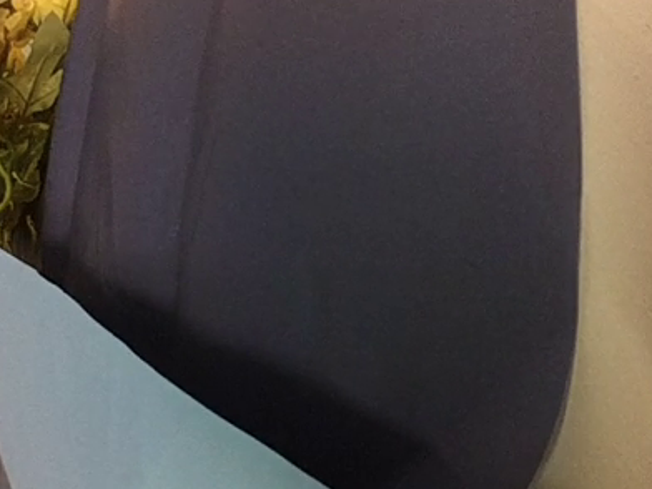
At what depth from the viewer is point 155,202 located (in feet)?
0.646

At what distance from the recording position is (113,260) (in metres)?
0.219

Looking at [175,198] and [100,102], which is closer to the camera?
[175,198]

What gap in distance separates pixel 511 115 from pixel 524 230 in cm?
2.1

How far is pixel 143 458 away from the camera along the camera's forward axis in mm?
154

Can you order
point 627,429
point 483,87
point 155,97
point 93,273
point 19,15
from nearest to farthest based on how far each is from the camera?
point 627,429
point 483,87
point 155,97
point 93,273
point 19,15

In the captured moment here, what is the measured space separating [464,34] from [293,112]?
0.052 metres

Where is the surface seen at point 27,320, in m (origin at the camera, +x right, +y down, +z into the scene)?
(-0.135, 0.031, 0.235)

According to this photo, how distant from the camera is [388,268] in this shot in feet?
0.373

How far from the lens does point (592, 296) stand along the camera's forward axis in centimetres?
8.1

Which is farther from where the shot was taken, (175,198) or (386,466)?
(175,198)

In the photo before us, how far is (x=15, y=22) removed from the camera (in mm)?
344

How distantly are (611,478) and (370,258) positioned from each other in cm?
6.4

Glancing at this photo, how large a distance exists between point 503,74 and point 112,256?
17.4 cm

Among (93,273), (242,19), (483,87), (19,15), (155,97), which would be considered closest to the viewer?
(483,87)

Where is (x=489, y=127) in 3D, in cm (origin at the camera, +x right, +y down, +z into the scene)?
(2.9, -2.2, 9.9)

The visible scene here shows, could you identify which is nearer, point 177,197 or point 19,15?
point 177,197

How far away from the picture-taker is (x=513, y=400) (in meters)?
0.089

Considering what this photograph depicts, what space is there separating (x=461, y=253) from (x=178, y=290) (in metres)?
0.106

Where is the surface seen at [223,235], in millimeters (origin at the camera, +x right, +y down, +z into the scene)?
(-29, -3, 161)

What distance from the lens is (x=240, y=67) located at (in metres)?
0.167

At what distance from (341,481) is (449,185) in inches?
2.62

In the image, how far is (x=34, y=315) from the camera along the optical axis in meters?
0.227
